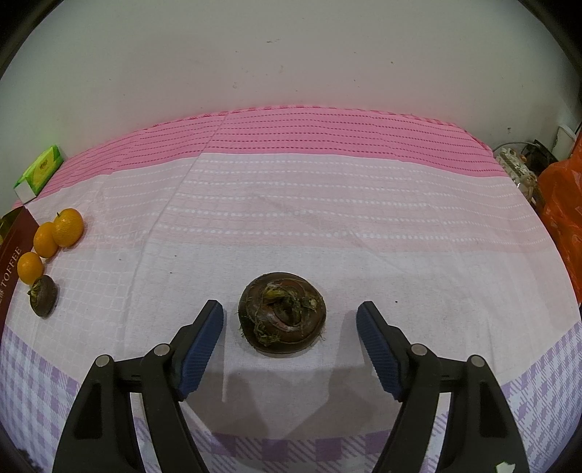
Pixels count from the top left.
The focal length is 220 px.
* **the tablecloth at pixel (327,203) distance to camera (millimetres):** 174
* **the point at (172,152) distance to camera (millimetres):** 241
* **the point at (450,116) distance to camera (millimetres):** 297
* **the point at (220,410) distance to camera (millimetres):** 85
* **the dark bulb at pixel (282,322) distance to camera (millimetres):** 94
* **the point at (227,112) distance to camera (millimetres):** 307
